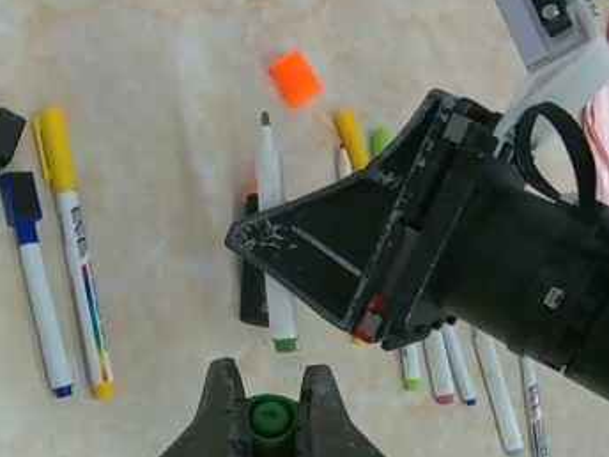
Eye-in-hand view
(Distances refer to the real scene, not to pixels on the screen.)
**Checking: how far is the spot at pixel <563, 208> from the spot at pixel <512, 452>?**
Looks like 302mm.

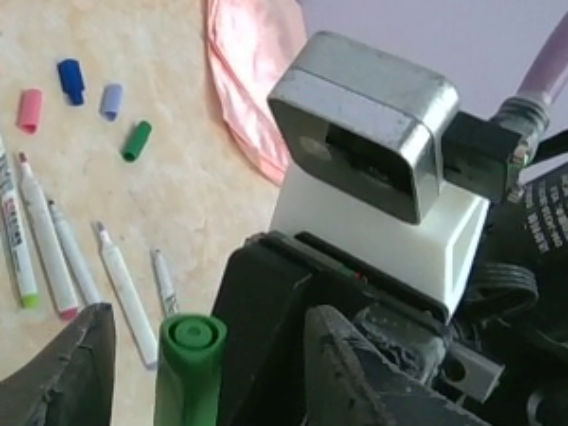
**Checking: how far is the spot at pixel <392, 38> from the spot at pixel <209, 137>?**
Looks like 339mm.

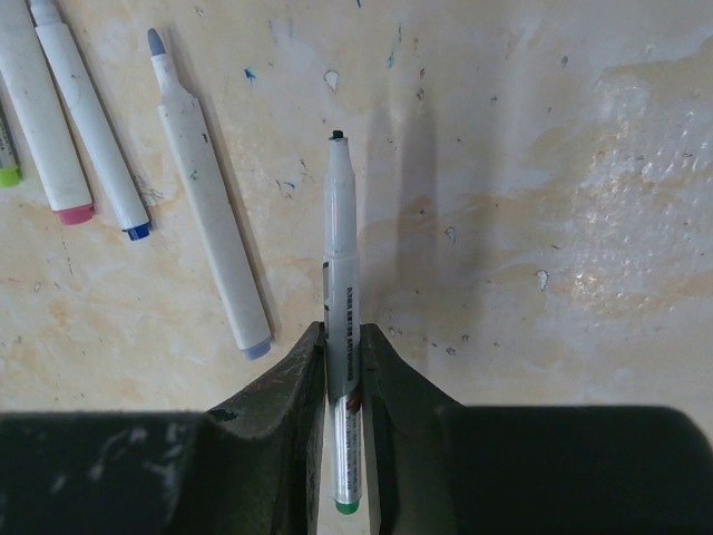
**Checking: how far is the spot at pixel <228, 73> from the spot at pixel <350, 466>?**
Looks like 128mm.

